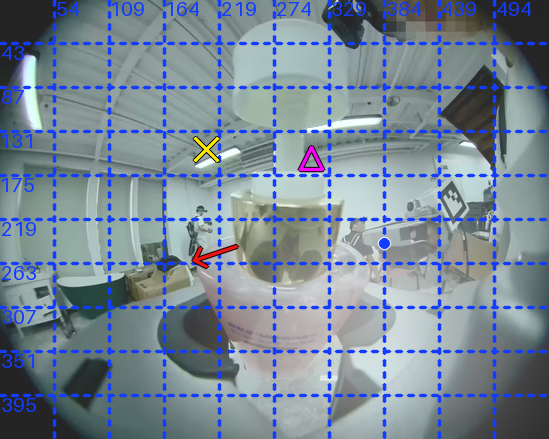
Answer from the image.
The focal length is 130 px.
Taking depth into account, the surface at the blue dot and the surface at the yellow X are 3.09 metres apart.
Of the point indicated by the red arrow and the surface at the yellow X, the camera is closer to the surface at the yellow X.
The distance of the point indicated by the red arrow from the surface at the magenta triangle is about 4.05 metres.
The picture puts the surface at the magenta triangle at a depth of 2.62 metres.
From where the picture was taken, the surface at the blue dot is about 0.16 metres away.
